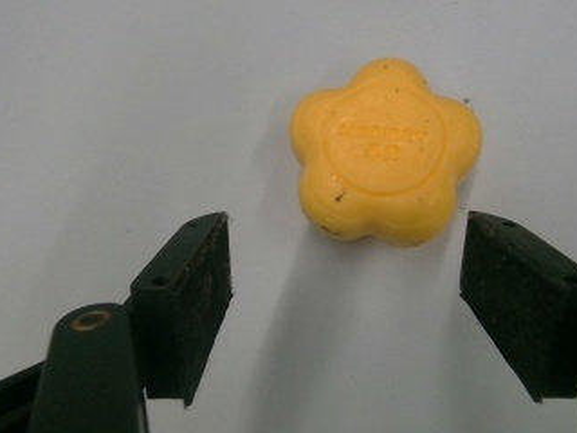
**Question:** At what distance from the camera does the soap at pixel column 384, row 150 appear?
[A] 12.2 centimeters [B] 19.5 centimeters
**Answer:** A

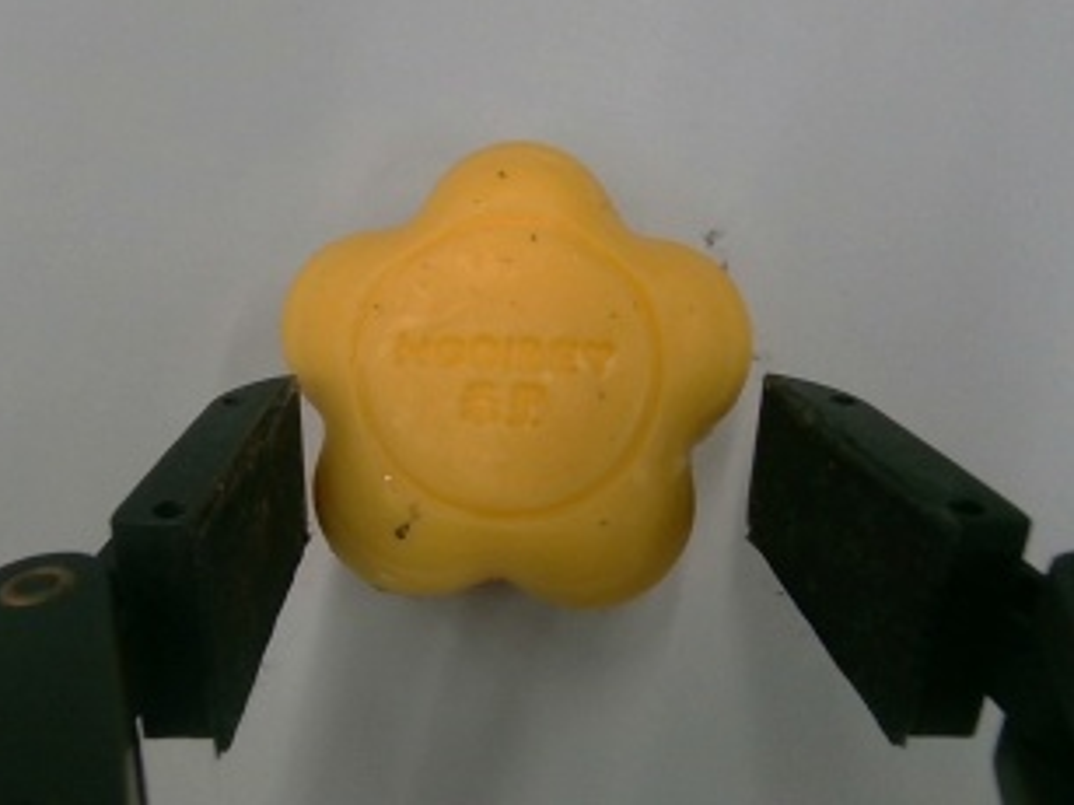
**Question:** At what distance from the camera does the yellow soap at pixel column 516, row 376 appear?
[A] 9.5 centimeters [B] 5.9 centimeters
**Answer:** A

